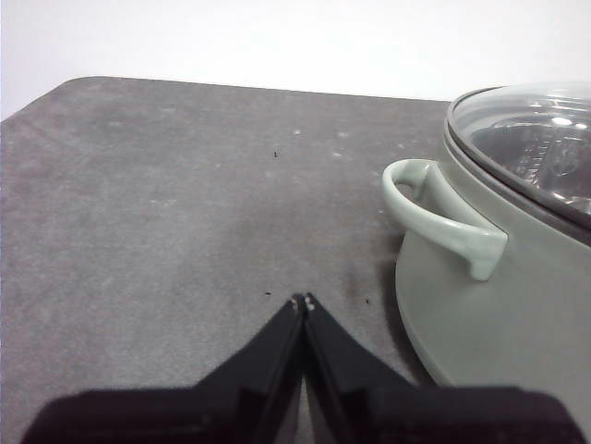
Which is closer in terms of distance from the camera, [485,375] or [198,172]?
[485,375]

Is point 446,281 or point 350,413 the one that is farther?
point 446,281

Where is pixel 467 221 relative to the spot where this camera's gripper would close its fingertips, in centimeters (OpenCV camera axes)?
(7.1, -3.0, 6.0)

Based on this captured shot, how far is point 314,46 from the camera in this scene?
0.71 m

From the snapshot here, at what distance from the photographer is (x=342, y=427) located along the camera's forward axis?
0.07 m

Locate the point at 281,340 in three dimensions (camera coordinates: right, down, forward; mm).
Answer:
(-5, 28, 98)

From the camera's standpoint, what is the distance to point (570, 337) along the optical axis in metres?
0.16

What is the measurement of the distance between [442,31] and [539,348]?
66.3 cm

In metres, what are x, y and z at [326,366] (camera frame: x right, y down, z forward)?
(0.005, 0.030, 0.086)

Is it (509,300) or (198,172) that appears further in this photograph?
(198,172)

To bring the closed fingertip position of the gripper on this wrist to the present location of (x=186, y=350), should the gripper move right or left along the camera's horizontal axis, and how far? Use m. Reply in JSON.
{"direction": "left", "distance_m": 0.072}

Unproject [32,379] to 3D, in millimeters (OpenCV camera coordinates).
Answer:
(-148, 86, 231)

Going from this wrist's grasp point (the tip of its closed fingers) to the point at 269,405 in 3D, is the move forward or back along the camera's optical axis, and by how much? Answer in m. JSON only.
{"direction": "back", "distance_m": 0.046}

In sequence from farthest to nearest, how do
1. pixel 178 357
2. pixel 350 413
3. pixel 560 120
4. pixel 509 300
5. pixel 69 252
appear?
1. pixel 69 252
2. pixel 560 120
3. pixel 178 357
4. pixel 509 300
5. pixel 350 413

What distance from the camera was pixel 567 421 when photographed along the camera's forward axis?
5.3 centimetres

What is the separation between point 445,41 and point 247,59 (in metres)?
0.34

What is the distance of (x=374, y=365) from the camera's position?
0.09 metres

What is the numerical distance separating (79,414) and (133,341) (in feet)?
0.73

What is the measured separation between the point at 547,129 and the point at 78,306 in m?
0.34

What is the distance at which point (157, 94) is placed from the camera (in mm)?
661

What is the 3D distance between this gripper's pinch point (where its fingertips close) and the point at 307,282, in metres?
0.20

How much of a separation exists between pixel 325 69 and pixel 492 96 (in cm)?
49.4

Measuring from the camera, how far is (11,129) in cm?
50.7

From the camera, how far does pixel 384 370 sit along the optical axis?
0.09 meters

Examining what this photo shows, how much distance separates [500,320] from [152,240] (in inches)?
10.46

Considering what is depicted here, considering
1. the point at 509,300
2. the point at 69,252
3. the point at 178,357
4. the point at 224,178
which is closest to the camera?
the point at 509,300

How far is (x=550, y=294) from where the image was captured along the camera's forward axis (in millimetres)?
160
